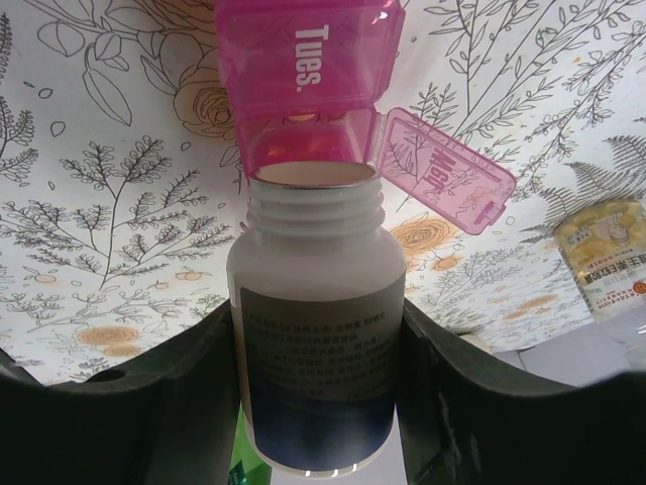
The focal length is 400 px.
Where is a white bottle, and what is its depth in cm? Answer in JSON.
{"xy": [317, 272], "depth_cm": 9.2}
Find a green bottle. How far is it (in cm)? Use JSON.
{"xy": [247, 470], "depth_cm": 30.8}
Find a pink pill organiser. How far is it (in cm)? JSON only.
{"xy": [306, 65], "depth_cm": 8.8}
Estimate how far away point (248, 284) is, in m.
0.096
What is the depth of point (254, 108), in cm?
9.7
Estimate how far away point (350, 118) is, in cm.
10.7
